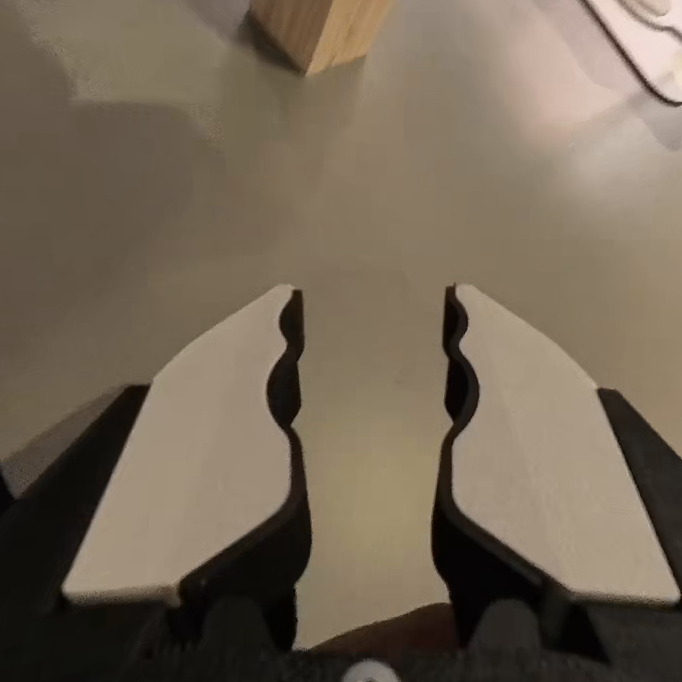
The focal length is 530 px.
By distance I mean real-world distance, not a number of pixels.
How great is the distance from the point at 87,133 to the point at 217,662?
0.236 metres

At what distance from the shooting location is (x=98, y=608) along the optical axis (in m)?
0.063

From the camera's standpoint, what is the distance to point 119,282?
21.4 centimetres

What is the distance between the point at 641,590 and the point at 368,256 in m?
0.212

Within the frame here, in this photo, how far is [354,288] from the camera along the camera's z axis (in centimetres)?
25.0

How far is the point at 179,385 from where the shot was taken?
0.310 feet

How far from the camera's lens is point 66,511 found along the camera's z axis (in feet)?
0.241

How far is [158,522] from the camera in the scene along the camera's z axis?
0.235 ft

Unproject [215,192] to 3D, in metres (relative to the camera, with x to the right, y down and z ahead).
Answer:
(-0.055, -0.068, 0.243)

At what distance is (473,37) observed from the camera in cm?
35.6

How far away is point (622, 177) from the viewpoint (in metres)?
0.359

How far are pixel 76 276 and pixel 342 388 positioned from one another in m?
0.113

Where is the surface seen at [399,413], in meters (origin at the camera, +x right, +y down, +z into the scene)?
(0.027, 0.032, 0.235)

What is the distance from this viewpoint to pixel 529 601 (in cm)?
6.4

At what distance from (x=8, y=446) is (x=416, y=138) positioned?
0.809 ft

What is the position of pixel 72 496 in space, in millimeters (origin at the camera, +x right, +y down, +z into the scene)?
(-36, 21, 75)
